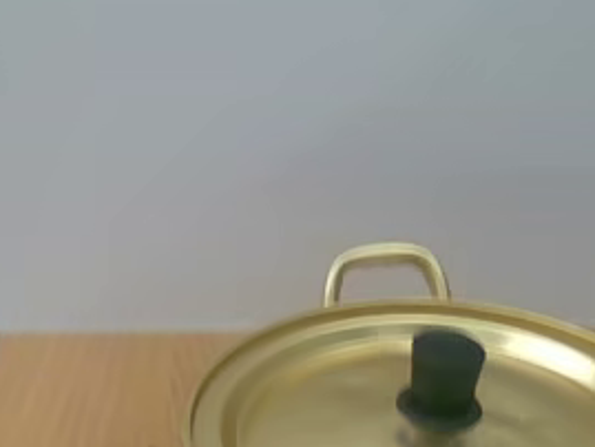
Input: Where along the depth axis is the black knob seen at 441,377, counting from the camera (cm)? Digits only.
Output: 26.6
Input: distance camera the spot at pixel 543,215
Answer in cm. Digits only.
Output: 47.5
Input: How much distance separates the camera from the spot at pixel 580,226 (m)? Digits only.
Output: 0.479
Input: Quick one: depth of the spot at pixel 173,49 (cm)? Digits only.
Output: 43.1
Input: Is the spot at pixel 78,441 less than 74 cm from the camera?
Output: yes
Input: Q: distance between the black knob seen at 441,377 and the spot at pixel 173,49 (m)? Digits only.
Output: 0.235
